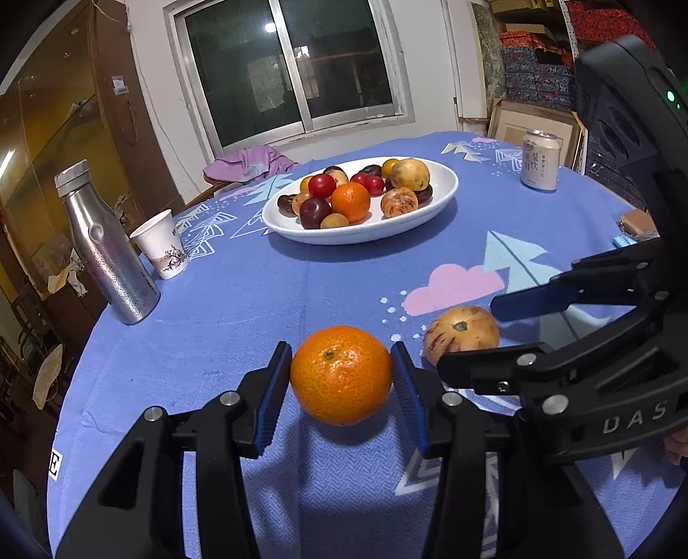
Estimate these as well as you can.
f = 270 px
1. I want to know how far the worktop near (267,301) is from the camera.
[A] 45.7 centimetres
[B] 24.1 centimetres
B
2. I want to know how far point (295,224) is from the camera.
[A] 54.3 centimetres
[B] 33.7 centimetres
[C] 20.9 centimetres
B
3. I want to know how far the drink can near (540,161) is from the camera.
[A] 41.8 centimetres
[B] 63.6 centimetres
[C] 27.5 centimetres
C
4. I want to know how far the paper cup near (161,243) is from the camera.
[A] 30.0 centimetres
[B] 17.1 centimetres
A
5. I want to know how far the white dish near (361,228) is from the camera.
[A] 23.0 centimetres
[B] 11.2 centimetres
A
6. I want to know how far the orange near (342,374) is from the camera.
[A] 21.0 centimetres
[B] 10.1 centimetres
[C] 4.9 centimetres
B
